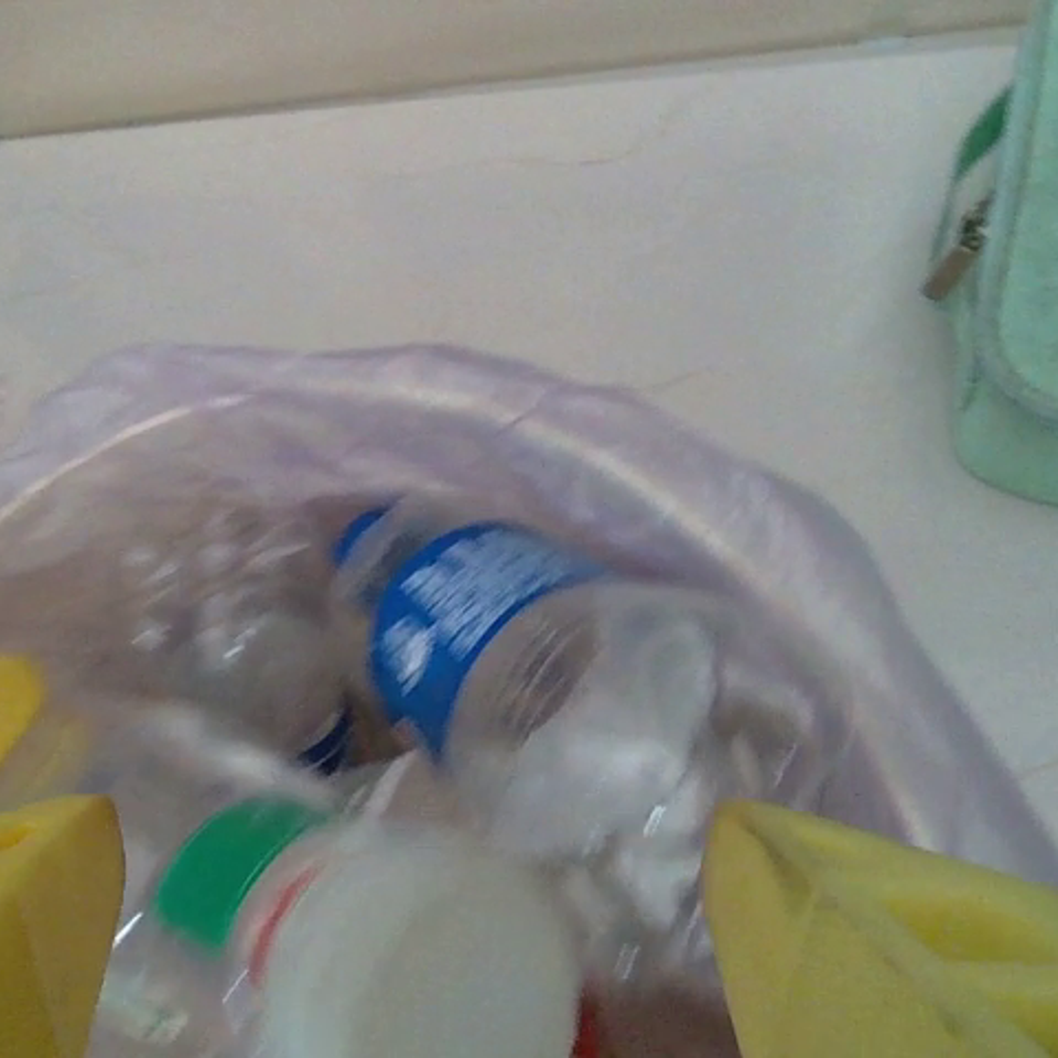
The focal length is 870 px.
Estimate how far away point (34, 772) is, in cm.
20.7
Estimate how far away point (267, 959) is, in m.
0.112
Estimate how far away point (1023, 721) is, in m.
0.374
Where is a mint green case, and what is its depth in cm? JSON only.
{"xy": [1030, 307], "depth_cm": 34.6}
